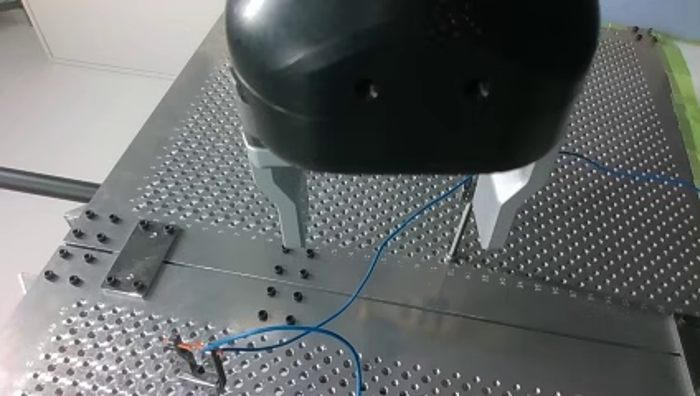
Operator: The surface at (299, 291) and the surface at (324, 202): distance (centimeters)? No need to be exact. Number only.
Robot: 14
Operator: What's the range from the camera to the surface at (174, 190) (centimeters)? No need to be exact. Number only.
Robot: 65
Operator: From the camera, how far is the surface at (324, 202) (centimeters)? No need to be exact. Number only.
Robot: 65
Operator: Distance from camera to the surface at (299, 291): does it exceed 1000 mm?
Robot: no
